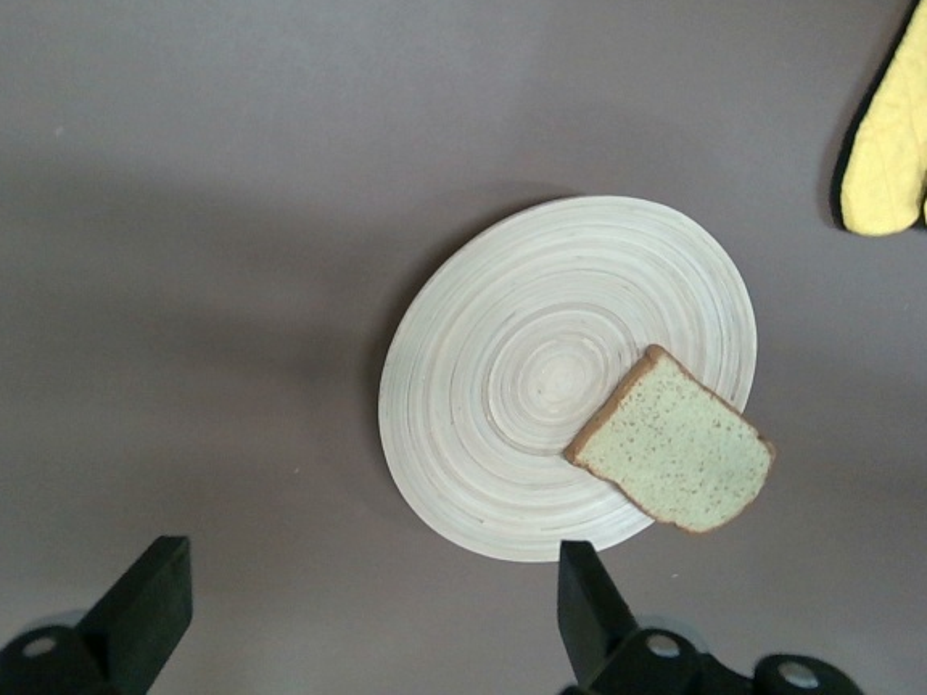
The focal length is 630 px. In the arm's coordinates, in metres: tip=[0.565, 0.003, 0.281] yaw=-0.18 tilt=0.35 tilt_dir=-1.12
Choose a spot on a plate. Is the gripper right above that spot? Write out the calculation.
Plate: at (525, 391)
Spot straight below the gripper: (312, 261)
Gap right in the picture ≈ 0.156 m
Gap up in the picture ≈ -0.115 m
Picture right, in the arm's axes = (cos(yaw), sin(yaw)) = (cos(-0.18), sin(-0.18)) = (0.984, -0.179)
Picture up, in the arm's axes = (-sin(yaw), cos(yaw)) = (0.179, 0.984)
Move = gap right × picture right + gap up × picture up = 0.156 × (0.984, -0.179) + (-0.115) × (0.179, 0.984) = (0.133, -0.141) m
New position = tip + move = (0.565, 0.003) + (0.133, -0.141) = (0.698, -0.138) m
Distance to move = √(0.133² + (-0.141)²) = 0.194 m
Lined up (within 0.02 m)? 0.194 ≥ 0.02, so no
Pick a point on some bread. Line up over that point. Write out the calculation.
Bread: at (671, 440)
Spot straight below the gripper: (312, 261)
Gap right in the picture ≈ 0.264 m
Gap up in the picture ≈ -0.151 m
Picture right, in the arm's axes = (cos(yaw), sin(yaw)) = (cos(-0.18), sin(-0.18)) = (0.984, -0.179)
Picture up, in the arm's axes = (-sin(yaw), cos(yaw)) = (0.179, 0.984)
Move = gap right × picture right + gap up × picture up = 0.264 × (0.984, -0.179) + (-0.151) × (0.179, 0.984) = (0.233, -0.196) m
New position = tip + move = (0.565, 0.003) + (0.233, -0.196) = (0.798, -0.193) m
Distance to move = √(0.233² + (-0.196)²) = 0.304 m
Lined up already (within 0.02 m)? 0.304 ≥ 0.02, so no
